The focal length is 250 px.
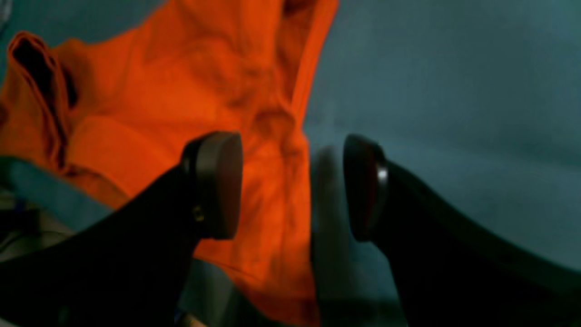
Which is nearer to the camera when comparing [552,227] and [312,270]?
[552,227]

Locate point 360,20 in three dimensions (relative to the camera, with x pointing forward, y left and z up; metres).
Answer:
(0.124, -0.035, 0.072)

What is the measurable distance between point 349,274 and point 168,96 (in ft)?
0.48

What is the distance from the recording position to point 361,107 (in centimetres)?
12.5

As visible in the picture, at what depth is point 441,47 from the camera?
0.11 metres

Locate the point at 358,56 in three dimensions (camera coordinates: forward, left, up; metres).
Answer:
(0.125, -0.034, 0.054)

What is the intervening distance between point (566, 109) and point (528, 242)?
0.05 m

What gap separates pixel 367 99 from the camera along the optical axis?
0.405 feet

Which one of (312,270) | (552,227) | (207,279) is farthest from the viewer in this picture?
(207,279)

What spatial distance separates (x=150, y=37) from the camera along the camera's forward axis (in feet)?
0.54

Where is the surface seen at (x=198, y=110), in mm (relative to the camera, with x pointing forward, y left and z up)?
(143, 53, 31)

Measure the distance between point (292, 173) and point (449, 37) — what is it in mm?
97

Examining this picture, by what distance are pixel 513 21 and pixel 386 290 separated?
0.428 ft

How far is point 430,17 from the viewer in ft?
0.36

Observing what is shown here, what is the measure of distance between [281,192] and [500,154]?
10.2 centimetres

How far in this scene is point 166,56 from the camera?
15.6cm

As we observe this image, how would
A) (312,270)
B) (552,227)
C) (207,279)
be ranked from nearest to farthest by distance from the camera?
1. (552,227)
2. (312,270)
3. (207,279)

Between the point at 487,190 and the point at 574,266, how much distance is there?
0.132 ft

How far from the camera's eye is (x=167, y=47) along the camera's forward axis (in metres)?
0.16

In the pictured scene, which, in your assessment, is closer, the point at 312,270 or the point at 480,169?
the point at 480,169

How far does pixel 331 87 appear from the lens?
0.429 feet

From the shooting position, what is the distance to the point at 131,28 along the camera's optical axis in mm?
199
